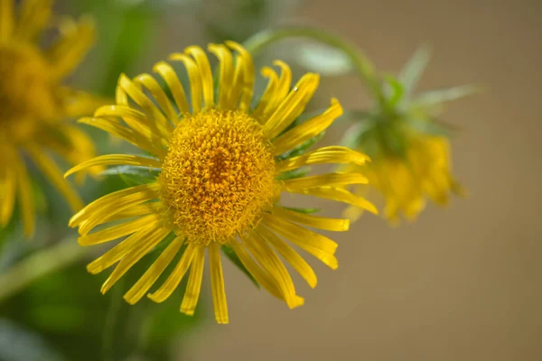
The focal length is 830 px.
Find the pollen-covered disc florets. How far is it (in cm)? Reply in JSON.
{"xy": [218, 176], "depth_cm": 9.9}
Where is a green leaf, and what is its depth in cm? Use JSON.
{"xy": [445, 95], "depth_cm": 12.6}
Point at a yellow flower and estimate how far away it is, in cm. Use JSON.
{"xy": [215, 177], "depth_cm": 9.9}
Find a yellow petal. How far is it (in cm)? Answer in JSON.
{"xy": [115, 162], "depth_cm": 9.9}
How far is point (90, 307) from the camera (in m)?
0.158
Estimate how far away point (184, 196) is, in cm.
10.0
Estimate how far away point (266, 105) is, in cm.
10.2
